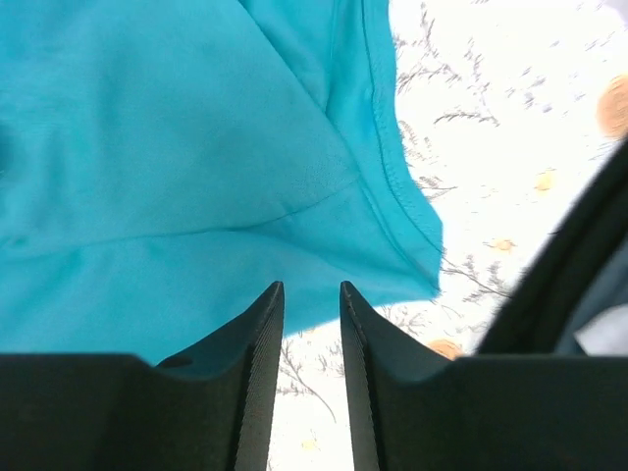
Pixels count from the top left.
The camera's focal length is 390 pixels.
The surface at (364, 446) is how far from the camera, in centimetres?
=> Somewhere near 7.5cm.
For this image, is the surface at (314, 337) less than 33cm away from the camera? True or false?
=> True
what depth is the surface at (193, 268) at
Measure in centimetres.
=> Its depth is about 20.6cm.
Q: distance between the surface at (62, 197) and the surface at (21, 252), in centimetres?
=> Looks like 3.7cm.
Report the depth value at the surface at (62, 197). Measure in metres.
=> Its depth is about 0.183m.
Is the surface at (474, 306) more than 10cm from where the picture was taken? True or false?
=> True
